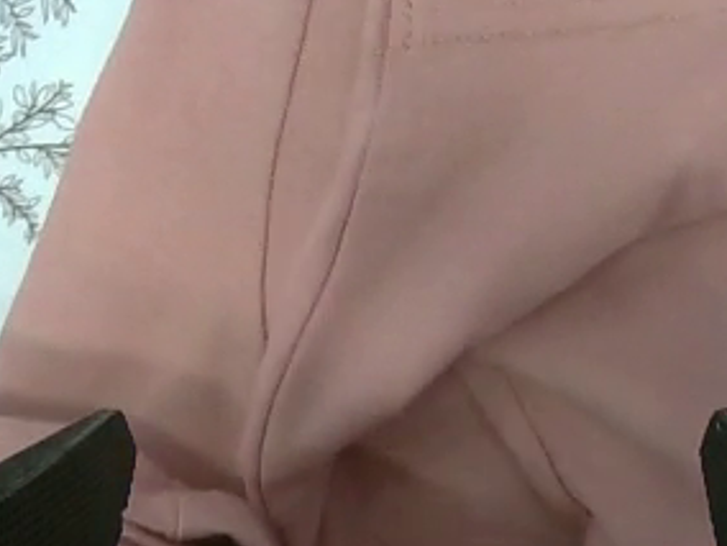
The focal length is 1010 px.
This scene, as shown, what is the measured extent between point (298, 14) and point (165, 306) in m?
0.07

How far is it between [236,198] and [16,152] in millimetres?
61

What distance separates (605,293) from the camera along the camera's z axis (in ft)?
0.65

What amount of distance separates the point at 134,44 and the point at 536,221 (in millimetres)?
101

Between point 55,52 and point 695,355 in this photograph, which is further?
point 55,52

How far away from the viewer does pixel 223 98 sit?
0.23 metres

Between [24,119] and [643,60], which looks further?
[24,119]

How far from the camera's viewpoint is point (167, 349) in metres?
0.23

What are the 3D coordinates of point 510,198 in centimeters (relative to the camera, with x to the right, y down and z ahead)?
(3.0, -1.5, 20.5)

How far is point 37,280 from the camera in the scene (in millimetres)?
239

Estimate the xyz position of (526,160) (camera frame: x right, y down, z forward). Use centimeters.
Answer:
(3.3, -2.3, 20.5)

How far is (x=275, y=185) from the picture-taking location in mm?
222

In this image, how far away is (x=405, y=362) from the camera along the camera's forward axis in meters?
0.18

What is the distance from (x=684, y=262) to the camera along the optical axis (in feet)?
0.64

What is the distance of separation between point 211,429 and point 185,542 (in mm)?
34

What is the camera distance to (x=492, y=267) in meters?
0.19

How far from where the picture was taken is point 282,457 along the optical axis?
0.640 ft

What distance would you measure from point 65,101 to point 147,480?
0.09m

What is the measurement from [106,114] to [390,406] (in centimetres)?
10.2

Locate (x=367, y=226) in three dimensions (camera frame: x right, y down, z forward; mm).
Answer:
(1, -9, 193)
